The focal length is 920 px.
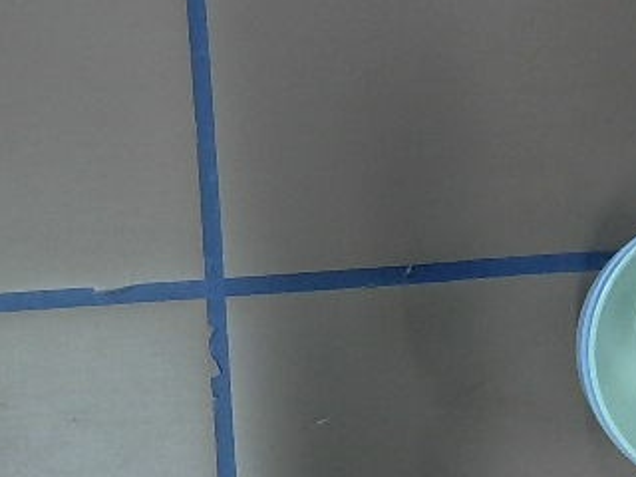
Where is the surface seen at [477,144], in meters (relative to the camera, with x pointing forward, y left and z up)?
(0.491, -0.081, 0.048)

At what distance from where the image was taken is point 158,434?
0.474 metres

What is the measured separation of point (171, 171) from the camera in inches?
18.87

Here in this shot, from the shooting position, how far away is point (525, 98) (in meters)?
0.493

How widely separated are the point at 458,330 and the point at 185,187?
0.160 m

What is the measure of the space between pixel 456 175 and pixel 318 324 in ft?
0.342

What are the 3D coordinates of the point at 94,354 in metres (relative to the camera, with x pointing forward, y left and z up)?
(0.473, 0.117, -0.061)

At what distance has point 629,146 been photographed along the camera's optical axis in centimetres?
49.7

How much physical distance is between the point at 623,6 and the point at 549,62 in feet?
0.150

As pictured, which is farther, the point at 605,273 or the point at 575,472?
the point at 575,472

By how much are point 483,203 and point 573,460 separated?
0.142 m

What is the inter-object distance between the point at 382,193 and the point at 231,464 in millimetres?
162

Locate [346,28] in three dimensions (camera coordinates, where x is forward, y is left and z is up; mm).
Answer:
(488, -14, 107)

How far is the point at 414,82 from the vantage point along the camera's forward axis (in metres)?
0.489

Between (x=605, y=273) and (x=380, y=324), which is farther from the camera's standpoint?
(x=380, y=324)

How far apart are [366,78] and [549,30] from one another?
0.095m

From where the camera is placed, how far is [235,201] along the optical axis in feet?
1.579

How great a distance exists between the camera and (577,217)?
1.621 ft

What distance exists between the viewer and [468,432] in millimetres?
486

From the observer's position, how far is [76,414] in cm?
47.2

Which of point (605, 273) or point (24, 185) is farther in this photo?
point (24, 185)
